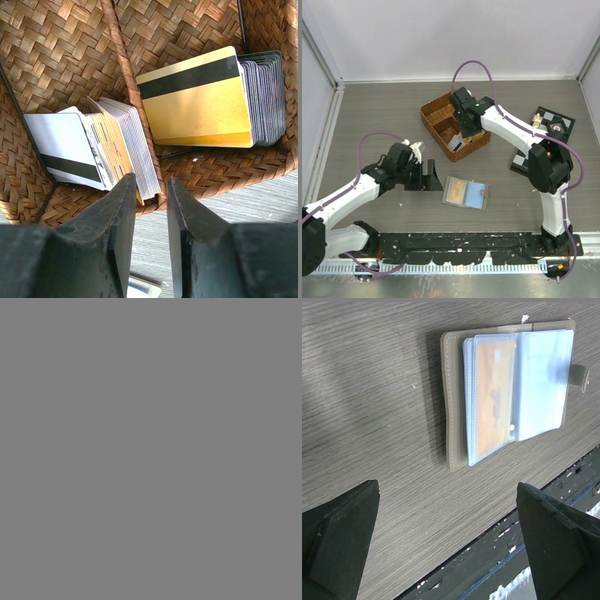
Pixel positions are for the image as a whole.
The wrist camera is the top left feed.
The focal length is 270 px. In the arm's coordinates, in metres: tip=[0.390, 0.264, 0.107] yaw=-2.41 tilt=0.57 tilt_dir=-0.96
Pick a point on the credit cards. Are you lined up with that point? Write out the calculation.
Credit cards: pixel (124, 142)
Going straight down, the gripper lands at: (150, 175)
Gap right in the picture ≈ -0.014 m
Gap up in the picture ≈ 0.018 m
Picture right, in the arm's axes = (cos(yaw), sin(yaw)) = (cos(-2.41), sin(-2.41)) = (-0.744, -0.668)
Picture up, in the arm's axes = (-sin(yaw), cos(yaw)) = (0.668, -0.744)
Move = gap right × picture right + gap up × picture up = -0.014 × (-0.744, -0.668) + 0.018 × (0.668, -0.744) = (0.022, -0.004) m
Goal = tip + move = (0.390, 0.264) + (0.022, -0.004) = (0.412, 0.260) m
Length of the move = √(0.022² + (-0.004)²) = 0.022 m
Lined up (within 0.02 m)? 0.022 ≥ 0.02, so no
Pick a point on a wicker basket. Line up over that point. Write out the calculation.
Wicker basket: pixel (288, 93)
Going straight down, the gripper lands at: (150, 175)
Gap right in the picture ≈ 0.083 m
Gap up in the picture ≈ 0.046 m
Picture right, in the arm's axes = (cos(yaw), sin(yaw)) = (cos(-2.41), sin(-2.41)) = (-0.744, -0.668)
Picture up, in the arm's axes = (-sin(yaw), cos(yaw)) = (0.668, -0.744)
Move = gap right × picture right + gap up × picture up = 0.083 × (-0.744, -0.668) + 0.046 × (0.668, -0.744) = (-0.031, -0.090) m
Goal = tip + move = (0.390, 0.264) + (-0.031, -0.090) = (0.359, 0.174) m
Length of the move = √((-0.031)² + (-0.090)²) = 0.095 m
Lined up already (within 0.02 m)? 0.095 ≥ 0.02, so no
